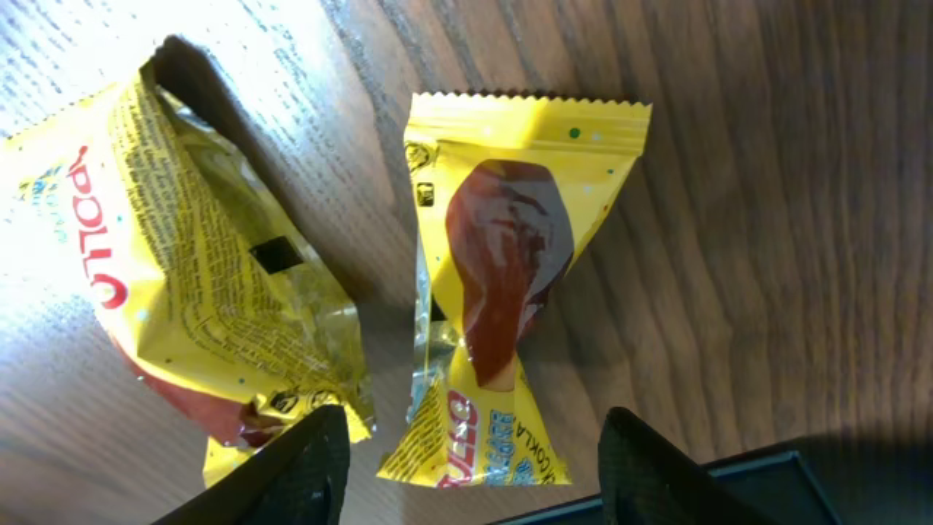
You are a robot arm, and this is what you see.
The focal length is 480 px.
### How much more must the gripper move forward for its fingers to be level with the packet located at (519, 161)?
1.1 inches

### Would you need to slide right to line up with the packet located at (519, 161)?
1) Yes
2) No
1

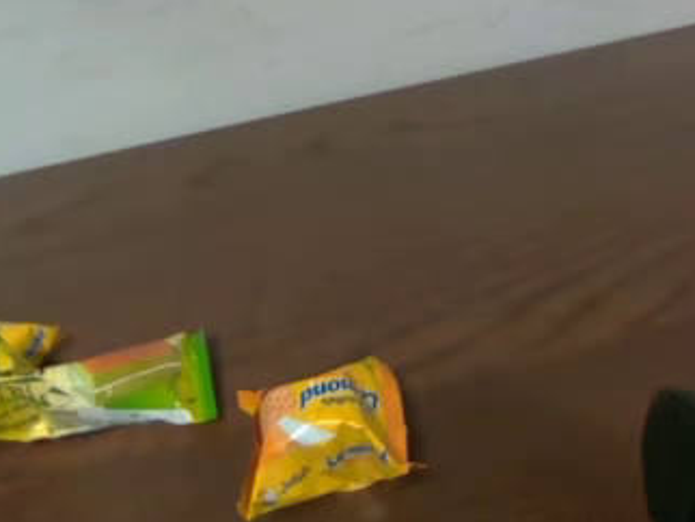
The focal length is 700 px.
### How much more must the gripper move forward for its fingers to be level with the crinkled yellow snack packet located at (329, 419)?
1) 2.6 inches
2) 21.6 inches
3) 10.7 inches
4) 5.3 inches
4

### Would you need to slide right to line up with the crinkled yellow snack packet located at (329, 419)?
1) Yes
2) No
1

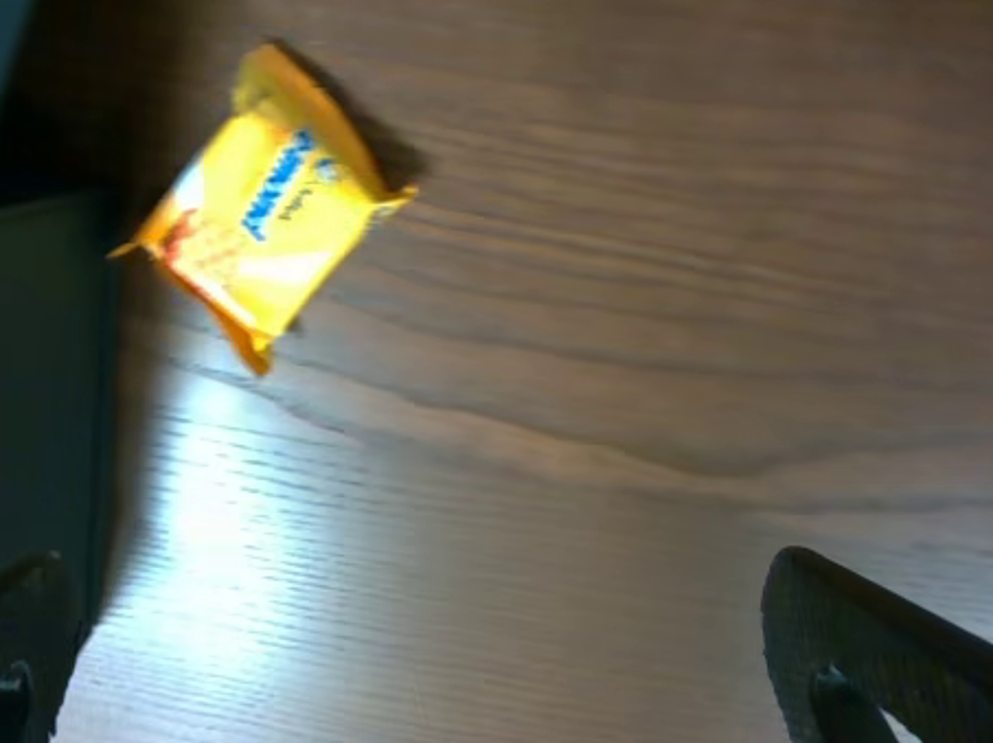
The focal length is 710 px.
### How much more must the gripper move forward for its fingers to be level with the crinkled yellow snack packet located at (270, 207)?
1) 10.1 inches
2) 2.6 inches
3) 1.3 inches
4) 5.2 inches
4

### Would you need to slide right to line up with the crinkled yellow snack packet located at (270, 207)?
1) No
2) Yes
1

